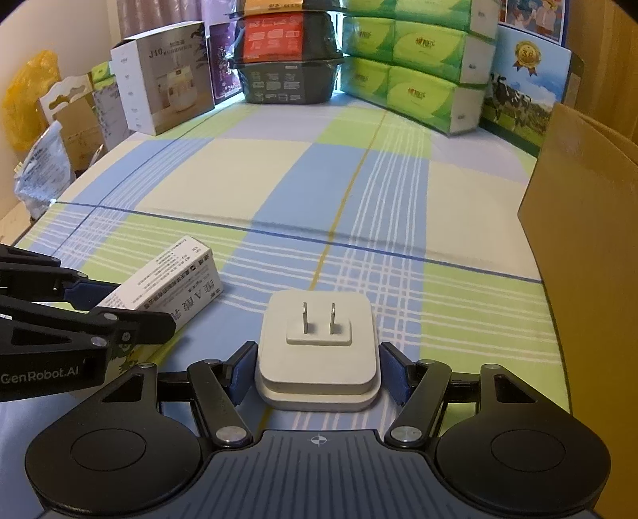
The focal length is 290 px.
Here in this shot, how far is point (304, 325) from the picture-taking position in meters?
0.13

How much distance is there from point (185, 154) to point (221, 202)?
0.15 m

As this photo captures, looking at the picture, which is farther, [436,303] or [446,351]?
[436,303]

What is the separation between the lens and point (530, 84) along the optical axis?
29.9cm

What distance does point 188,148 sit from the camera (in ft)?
1.20

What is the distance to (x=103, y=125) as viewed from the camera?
0.78 meters

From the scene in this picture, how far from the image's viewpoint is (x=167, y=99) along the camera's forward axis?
15.16 inches

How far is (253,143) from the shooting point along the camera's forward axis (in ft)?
1.18

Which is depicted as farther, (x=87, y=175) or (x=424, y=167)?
(x=87, y=175)

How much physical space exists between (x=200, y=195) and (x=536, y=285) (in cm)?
32.2

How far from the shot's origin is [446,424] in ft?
0.41

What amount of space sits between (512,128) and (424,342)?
0.43 metres

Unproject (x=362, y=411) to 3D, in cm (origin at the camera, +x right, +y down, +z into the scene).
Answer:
(2.3, 6.8, 14.1)

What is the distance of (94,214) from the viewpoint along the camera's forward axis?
274 mm

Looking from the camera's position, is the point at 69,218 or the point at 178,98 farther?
the point at 178,98

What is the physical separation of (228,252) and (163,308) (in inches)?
3.12

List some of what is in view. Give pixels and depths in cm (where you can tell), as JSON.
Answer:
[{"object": "brown cardboard box", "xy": [586, 260]}, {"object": "white plug adapter", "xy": [319, 339], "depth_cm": 12.8}]

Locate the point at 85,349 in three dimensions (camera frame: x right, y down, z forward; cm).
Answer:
(-8.2, 2.5, 8.0)
